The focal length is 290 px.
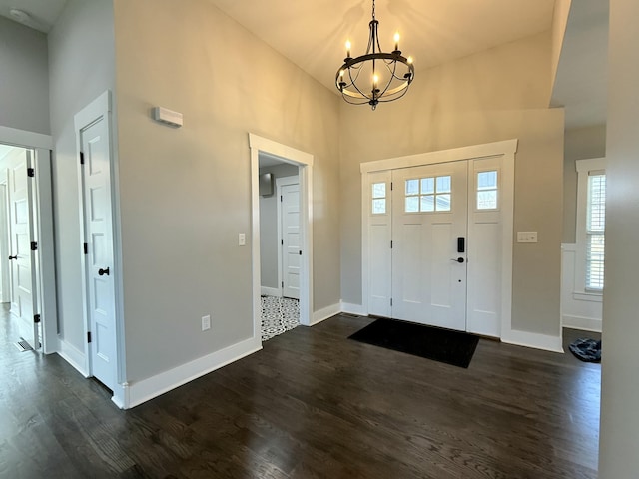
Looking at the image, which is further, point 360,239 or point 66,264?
point 360,239

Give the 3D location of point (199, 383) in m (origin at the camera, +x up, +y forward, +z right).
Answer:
(-1.25, 2.47, -1.04)

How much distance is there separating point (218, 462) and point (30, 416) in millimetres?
1538

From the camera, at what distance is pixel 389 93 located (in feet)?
7.98

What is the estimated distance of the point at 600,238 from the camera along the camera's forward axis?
11.9ft

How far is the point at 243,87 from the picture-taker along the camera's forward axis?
298 centimetres

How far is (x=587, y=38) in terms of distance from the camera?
2.03 meters

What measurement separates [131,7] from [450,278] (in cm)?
412

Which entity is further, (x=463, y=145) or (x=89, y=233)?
(x=463, y=145)

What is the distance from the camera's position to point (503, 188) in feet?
10.7

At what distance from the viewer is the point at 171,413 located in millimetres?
2072

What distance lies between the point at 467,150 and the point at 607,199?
272 cm

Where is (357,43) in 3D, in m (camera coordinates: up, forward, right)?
(2.17, 3.15, 0.42)

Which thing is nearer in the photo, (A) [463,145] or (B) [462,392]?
(B) [462,392]

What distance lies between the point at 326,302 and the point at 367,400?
2.09 metres

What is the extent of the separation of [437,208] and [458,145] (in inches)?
31.6

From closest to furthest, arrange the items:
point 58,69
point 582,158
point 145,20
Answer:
point 145,20, point 58,69, point 582,158

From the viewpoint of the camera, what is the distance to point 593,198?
363 cm

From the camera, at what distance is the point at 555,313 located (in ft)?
9.95

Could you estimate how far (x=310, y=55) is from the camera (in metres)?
3.45

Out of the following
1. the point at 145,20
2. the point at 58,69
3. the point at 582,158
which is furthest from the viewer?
the point at 582,158

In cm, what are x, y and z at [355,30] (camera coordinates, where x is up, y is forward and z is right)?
(215, 294, 38)

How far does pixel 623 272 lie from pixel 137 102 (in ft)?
9.46
